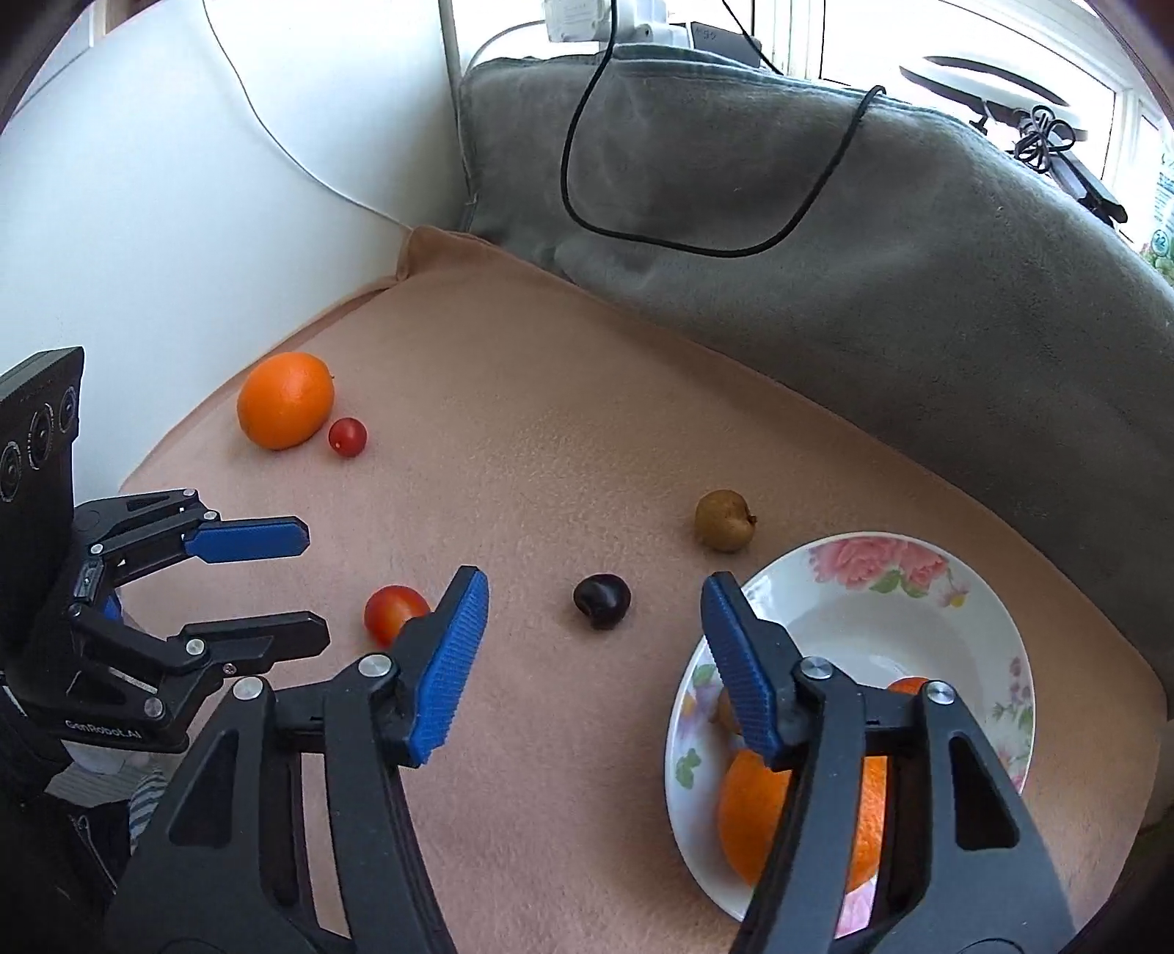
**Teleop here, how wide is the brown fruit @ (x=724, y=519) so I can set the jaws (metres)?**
0.029

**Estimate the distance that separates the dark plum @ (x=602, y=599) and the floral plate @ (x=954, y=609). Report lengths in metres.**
0.168

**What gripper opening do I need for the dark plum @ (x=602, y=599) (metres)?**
0.023

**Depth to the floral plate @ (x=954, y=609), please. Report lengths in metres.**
0.152

